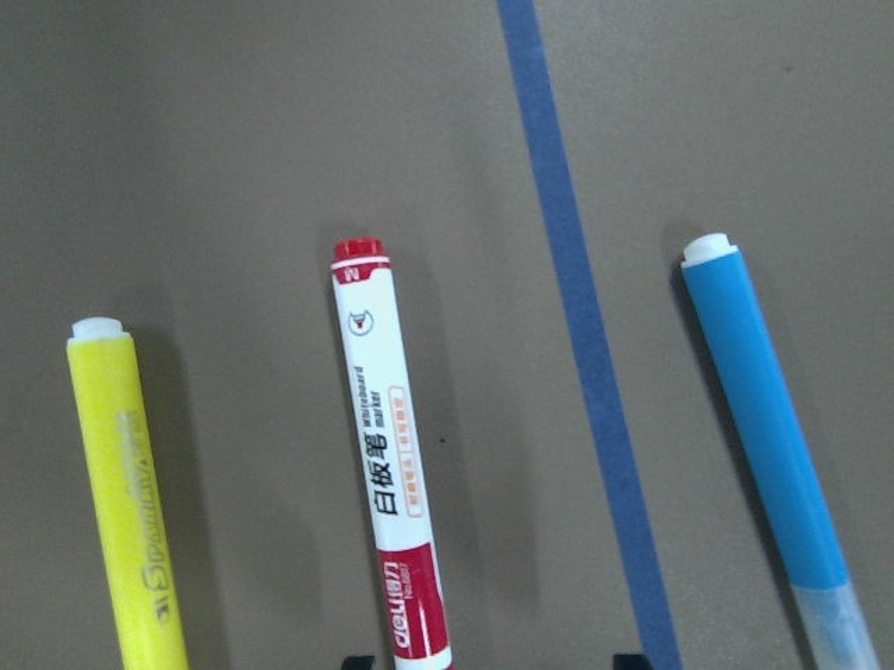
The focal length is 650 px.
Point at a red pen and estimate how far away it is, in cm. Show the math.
Pixel: (389, 468)
Edge pixels: (362, 460), (419, 451)
Span in pixels = √((419 - 362)² + (460 - 451)²) = 58 px
True span ≈ 1.5 cm
Depth = focal length × true span / span in pixels = 650 × 1.5 / 58 = 16.8 cm
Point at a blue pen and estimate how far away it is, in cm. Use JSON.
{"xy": [773, 445], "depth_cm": 17.0}
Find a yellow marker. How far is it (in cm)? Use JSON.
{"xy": [123, 489], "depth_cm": 16.3}
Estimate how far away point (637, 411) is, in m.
0.182
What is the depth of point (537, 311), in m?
0.181
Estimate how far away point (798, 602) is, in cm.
17.7
